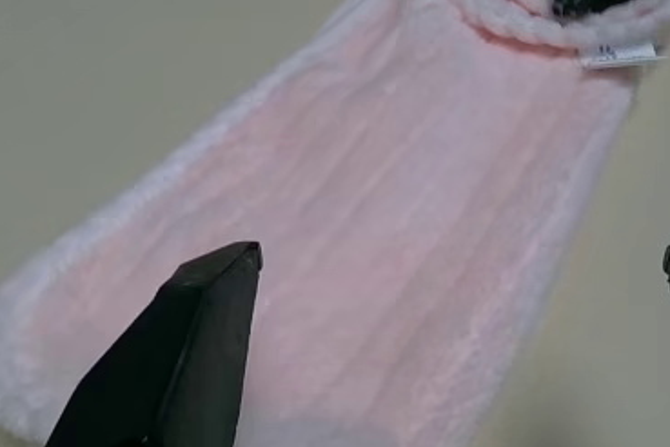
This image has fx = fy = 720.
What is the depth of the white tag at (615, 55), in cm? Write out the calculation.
Real span ≈ 3.0 cm
Edges: (579, 57), (657, 53)
Apparent span = √((657 - 579)² + (57 - 53)²) = 78 px
Distance = focal length × real span / apparent span = 720 × 3.0 / 78 = 27.7 cm
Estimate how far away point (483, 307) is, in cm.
19.4
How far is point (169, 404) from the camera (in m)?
0.079
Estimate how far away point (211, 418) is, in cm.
9.4
